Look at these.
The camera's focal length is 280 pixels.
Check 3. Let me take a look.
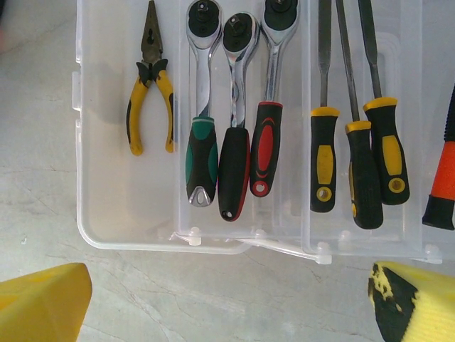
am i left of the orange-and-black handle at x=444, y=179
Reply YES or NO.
YES

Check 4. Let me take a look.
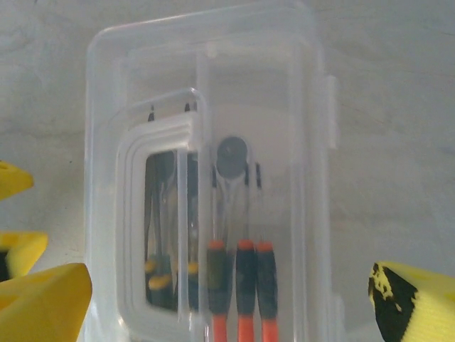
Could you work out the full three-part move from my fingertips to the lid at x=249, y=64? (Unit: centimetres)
right 2.2 cm, up 4.6 cm, forward 22.5 cm

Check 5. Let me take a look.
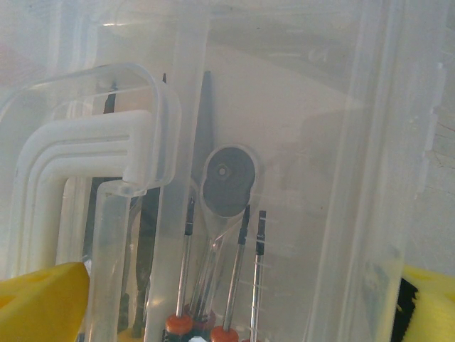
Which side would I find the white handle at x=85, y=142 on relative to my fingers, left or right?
left

